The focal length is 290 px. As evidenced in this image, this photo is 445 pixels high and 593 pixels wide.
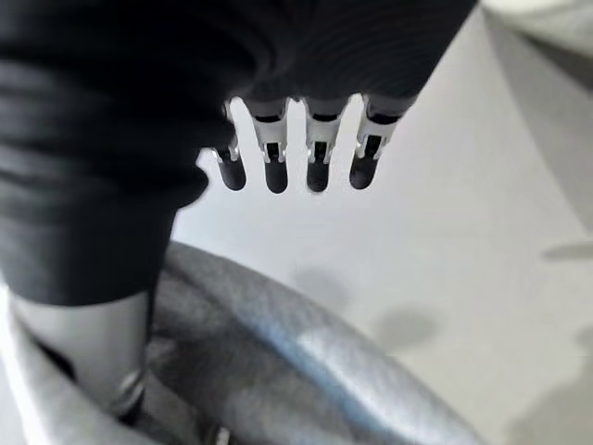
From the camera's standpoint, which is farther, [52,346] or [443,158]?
[443,158]

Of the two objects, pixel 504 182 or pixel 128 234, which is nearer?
pixel 128 234

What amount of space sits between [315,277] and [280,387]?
0.244 m

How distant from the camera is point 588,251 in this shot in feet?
1.156

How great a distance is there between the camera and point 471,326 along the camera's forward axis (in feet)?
1.152

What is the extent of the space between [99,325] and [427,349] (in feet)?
1.213

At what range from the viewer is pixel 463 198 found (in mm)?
363

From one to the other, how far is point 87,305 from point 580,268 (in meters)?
0.496

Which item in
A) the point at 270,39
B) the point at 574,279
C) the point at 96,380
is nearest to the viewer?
the point at 270,39

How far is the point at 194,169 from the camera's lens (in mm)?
69

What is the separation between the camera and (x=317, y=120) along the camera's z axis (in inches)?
5.32

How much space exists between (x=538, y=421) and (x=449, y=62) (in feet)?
1.472

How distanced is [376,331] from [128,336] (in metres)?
0.326

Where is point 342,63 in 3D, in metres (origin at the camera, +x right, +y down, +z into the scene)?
(0.015, -0.045, 0.076)

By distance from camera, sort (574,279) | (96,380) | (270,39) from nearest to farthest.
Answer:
(270,39) < (96,380) < (574,279)

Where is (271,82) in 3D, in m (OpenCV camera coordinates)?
(-0.003, -0.043, 0.083)

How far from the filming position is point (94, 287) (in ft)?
0.228

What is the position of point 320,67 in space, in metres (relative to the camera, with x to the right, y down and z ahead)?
(0.010, -0.044, 0.076)

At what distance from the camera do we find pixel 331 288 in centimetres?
36.0

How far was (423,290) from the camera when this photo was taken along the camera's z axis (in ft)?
1.170

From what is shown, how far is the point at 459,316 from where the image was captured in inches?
13.88

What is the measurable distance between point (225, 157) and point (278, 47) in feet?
0.343
